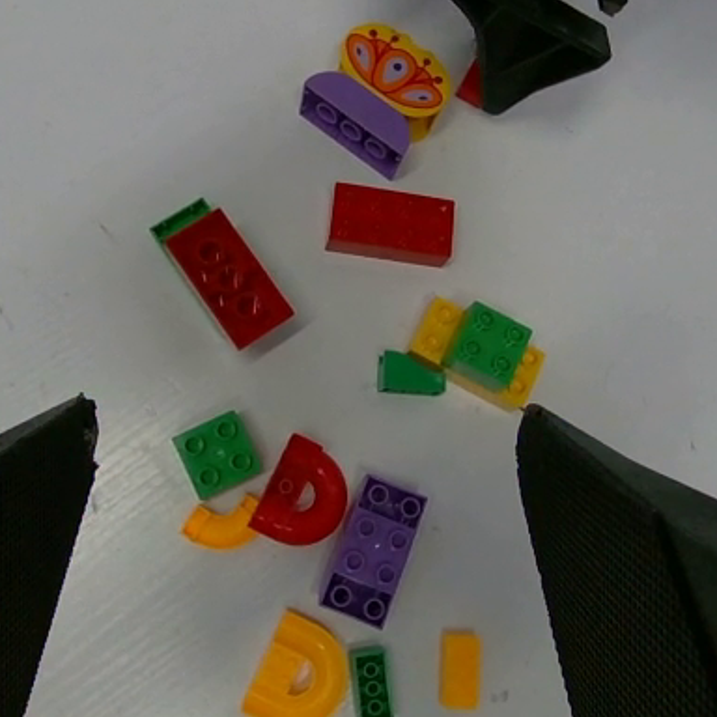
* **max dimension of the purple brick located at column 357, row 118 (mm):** 62
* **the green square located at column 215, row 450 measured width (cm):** 3.1
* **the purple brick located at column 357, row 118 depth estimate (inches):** 14.7
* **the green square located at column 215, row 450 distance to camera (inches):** 13.3
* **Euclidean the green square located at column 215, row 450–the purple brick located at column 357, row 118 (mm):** 180
